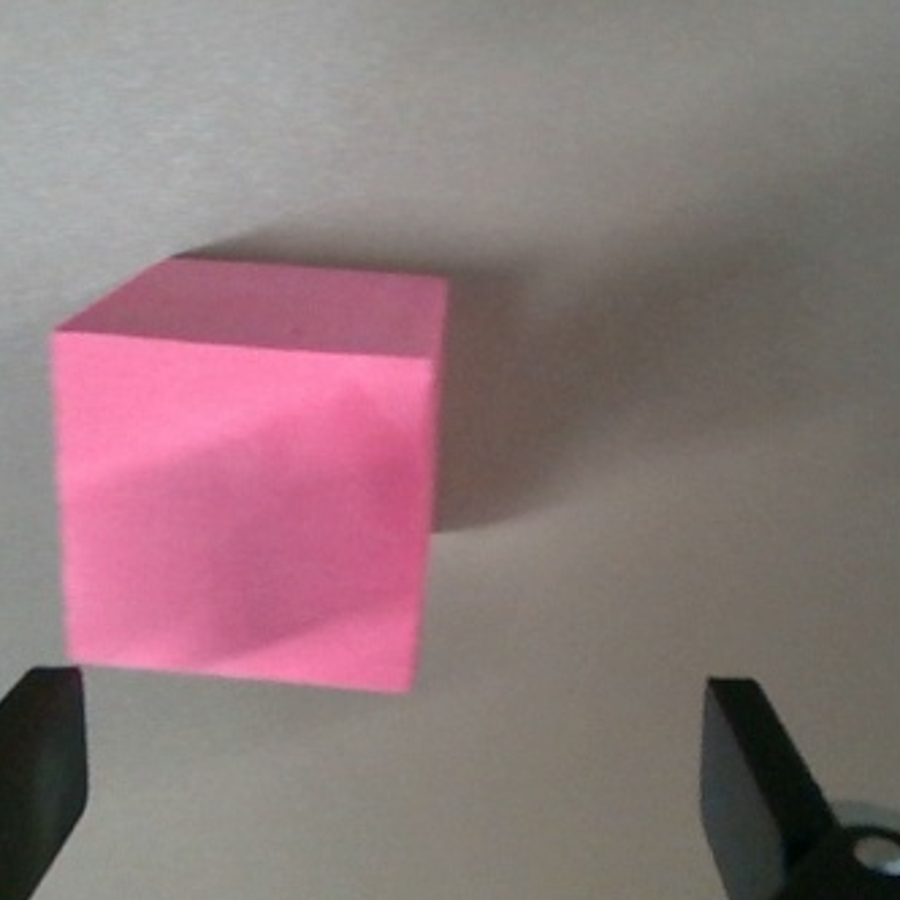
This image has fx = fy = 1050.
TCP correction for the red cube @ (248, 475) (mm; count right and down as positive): -24, -39
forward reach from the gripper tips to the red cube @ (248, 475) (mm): 8
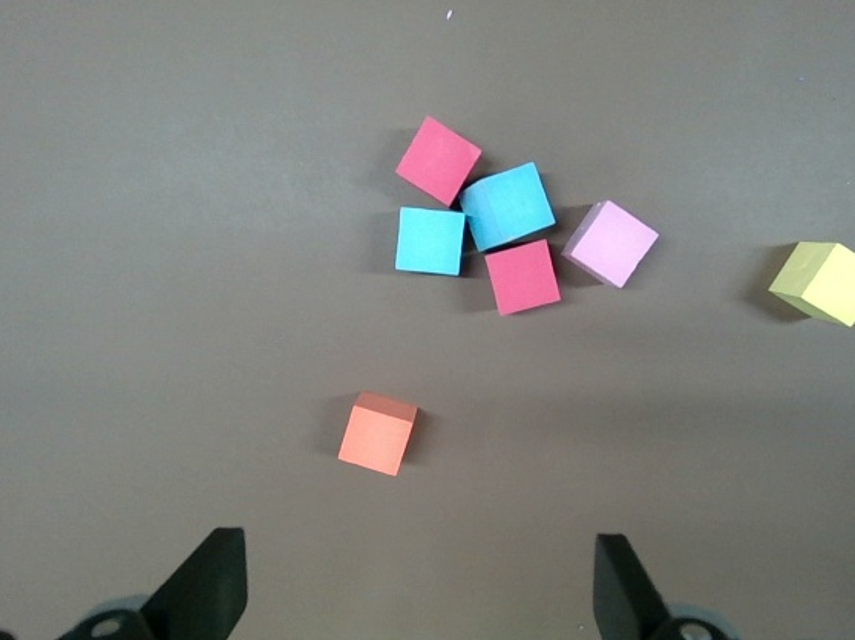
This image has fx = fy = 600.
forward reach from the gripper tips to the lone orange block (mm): 427
